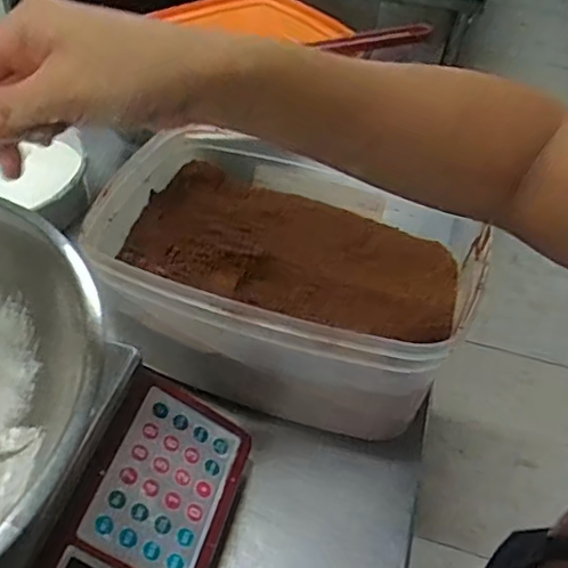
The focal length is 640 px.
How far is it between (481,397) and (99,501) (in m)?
1.300

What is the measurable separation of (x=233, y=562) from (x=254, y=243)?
28.8 centimetres

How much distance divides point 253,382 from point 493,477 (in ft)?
3.671

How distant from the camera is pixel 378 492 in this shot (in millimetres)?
500

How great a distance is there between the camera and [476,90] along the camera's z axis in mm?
363

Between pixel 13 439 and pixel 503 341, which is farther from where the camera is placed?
pixel 503 341

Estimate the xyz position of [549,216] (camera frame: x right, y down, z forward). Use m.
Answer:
(0.138, -0.035, 0.352)

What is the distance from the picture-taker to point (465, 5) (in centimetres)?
137.7

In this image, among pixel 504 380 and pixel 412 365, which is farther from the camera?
pixel 504 380

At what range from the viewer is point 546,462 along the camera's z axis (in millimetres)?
1495

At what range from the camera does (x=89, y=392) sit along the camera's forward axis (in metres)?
0.282

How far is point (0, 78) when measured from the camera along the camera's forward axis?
0.286 m

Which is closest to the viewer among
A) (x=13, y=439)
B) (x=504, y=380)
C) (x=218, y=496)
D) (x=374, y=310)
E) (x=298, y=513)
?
(x=13, y=439)

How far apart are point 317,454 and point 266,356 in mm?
103

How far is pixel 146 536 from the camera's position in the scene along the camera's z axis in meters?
0.393

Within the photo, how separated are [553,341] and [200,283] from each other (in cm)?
130.9

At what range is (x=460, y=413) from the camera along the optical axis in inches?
59.68

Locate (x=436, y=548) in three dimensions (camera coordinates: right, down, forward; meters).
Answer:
(0.312, 0.542, 1.313)

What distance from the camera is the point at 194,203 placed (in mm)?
606

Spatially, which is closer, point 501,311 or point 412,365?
point 412,365

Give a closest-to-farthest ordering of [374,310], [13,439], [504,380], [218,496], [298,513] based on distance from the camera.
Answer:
[13,439] < [218,496] < [298,513] < [374,310] < [504,380]

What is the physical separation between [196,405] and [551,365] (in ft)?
4.637

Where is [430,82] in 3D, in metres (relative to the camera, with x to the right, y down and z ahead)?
(0.077, -0.105, 0.354)
